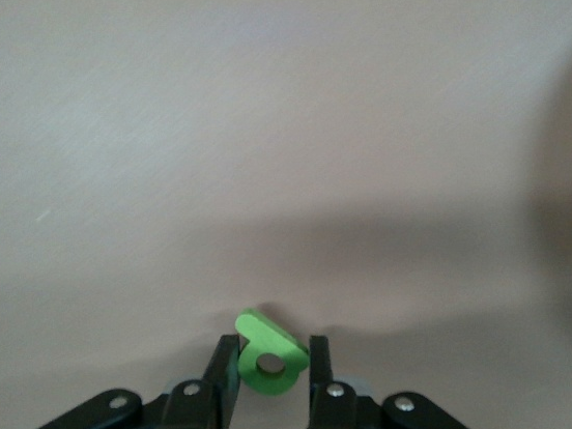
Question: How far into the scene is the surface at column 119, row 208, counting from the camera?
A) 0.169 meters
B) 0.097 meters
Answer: A) 0.169 meters

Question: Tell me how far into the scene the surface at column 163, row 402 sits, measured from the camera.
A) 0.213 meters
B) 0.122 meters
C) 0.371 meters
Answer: B) 0.122 meters

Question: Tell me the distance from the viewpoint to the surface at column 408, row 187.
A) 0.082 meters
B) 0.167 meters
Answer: B) 0.167 meters

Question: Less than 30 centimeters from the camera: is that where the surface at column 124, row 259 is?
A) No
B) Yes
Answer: B) Yes

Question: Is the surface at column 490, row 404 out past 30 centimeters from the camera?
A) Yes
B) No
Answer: B) No

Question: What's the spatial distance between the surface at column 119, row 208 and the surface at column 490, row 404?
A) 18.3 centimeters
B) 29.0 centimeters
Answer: A) 18.3 centimeters

